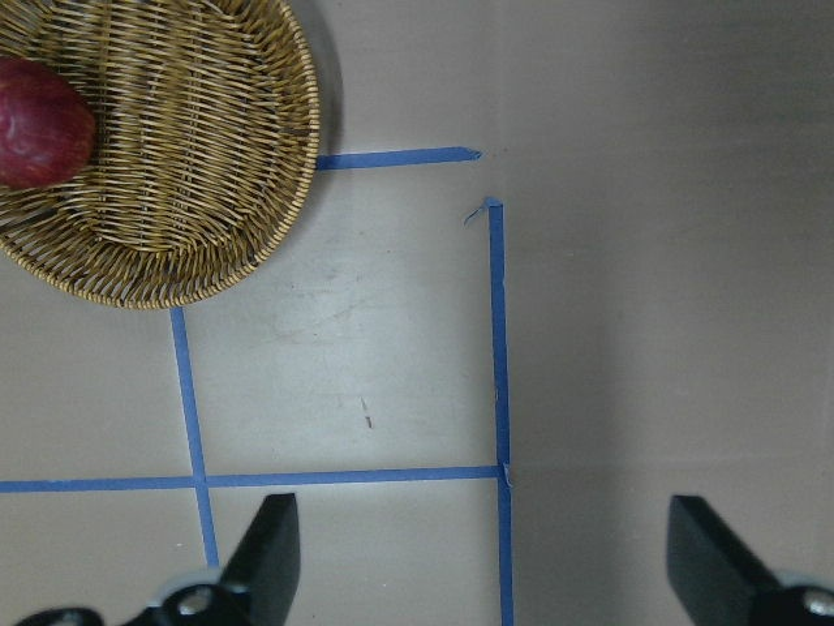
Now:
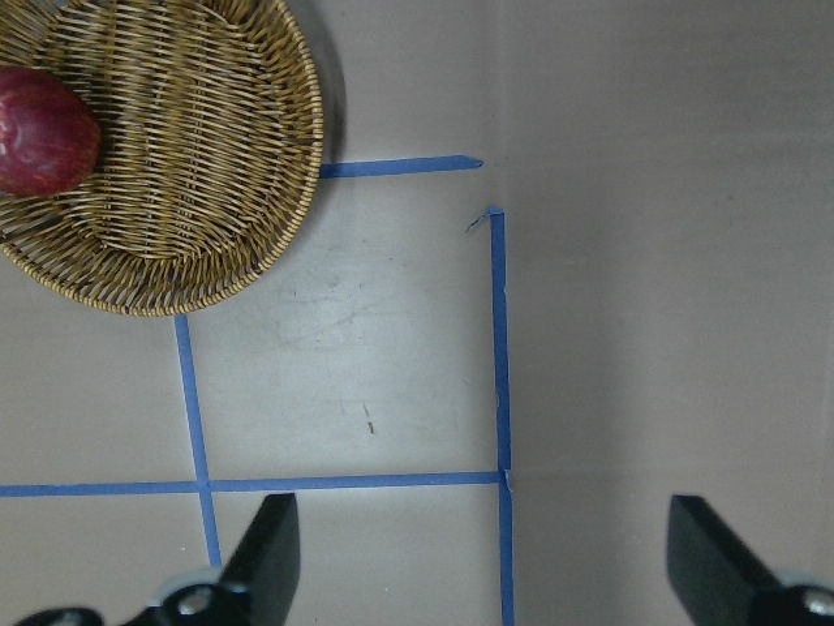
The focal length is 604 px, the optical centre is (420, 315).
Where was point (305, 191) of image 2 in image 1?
[301, 182]
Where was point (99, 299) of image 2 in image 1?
[94, 292]
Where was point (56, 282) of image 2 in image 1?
[51, 275]
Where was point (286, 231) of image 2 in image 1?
[282, 223]
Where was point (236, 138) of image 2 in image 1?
[232, 130]
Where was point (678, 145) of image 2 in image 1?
[677, 136]
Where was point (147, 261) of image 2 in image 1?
[143, 254]
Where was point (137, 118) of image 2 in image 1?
[132, 109]
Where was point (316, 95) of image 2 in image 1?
[312, 86]
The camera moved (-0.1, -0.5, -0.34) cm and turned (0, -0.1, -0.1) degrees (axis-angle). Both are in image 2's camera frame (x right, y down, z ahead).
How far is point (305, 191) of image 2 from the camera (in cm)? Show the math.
In image 1: (301, 182)
Lens distortion: small
With the camera's turn undone = (301, 182) rotated by (0, 0.1, 0.1) degrees = (302, 182)
Disparity in y = 182 - 191 = -9 px, too small to triangulate
Estimated depth ≈ 38.1 cm
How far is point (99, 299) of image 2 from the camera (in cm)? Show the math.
In image 1: (94, 292)
Lens distortion: small
With the camera's turn undone = (94, 292) rotated by (0, 0.1, 0.1) degrees = (95, 291)
Disparity in y = 291 - 299 = -8 px, too small to triangulate
Estimated depth ≈ 40.3 cm
